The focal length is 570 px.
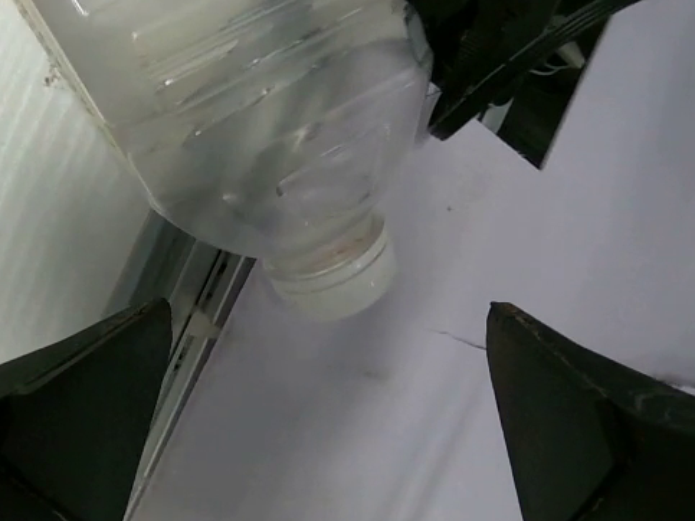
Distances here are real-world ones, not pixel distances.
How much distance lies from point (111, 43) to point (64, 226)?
87 millimetres

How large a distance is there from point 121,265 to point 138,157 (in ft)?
0.267

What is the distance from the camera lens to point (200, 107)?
11.5 centimetres

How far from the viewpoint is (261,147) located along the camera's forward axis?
12.2 cm

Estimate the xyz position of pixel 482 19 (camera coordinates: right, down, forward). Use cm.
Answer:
(5.5, -9.8, 22.6)

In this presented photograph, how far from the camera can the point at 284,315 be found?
221 mm

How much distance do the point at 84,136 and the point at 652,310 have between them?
0.356 m

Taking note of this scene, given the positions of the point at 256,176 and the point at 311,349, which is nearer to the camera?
the point at 256,176

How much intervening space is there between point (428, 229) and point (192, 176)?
14.6 centimetres

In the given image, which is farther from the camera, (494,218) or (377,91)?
(494,218)

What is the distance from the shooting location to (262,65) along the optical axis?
0.381ft

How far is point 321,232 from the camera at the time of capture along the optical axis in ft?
0.494

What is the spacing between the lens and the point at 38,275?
0.577ft

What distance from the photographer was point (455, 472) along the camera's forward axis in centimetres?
30.9

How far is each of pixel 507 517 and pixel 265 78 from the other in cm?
32.5

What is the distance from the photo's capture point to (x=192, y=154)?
0.118 meters

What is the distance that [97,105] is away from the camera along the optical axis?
0.370 ft

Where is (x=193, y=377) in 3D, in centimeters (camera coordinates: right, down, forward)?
(-5.7, 4.3, 21.0)

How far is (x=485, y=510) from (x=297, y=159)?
28.3 cm

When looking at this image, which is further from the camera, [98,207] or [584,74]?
[584,74]

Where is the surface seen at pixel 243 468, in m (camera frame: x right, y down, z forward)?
(-0.042, 0.085, 0.232)

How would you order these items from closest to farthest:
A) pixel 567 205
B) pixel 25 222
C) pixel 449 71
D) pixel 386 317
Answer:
pixel 25 222, pixel 449 71, pixel 386 317, pixel 567 205

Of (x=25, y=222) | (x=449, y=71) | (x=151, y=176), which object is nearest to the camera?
(x=151, y=176)
